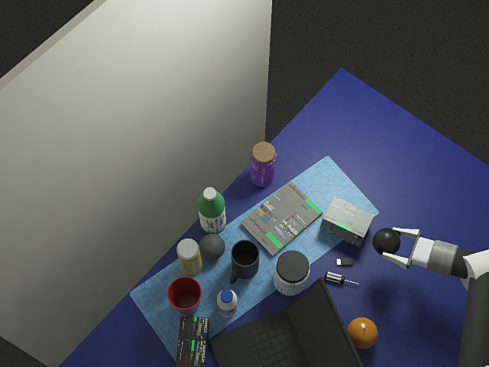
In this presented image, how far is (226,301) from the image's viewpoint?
1.534 metres

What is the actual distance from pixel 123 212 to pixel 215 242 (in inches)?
19.96

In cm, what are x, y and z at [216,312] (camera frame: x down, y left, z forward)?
(32.0, 6.9, 163.6)

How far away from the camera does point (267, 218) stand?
1.727m

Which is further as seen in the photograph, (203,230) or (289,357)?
(203,230)

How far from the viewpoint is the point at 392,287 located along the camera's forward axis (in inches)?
65.49

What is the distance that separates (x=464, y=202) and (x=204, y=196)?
714mm

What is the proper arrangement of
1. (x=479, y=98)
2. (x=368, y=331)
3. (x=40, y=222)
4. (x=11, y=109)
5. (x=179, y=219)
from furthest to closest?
(x=479, y=98) > (x=179, y=219) > (x=40, y=222) > (x=368, y=331) > (x=11, y=109)

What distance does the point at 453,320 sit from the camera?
5.340 feet

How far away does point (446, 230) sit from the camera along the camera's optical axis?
1729 millimetres

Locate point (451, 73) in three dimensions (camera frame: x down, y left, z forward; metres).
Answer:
(-0.505, -0.949, 3.009)

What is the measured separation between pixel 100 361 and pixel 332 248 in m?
0.645

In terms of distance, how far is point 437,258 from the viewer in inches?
58.73

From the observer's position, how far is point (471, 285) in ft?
4.715

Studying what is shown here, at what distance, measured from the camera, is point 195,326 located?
60.80 inches

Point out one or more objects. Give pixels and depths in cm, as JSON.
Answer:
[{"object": "box", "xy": [346, 221], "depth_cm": 166.1}, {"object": "bottle", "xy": [227, 303], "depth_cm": 154.8}]

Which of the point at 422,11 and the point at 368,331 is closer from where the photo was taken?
the point at 368,331

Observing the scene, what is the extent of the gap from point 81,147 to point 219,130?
2.423 ft
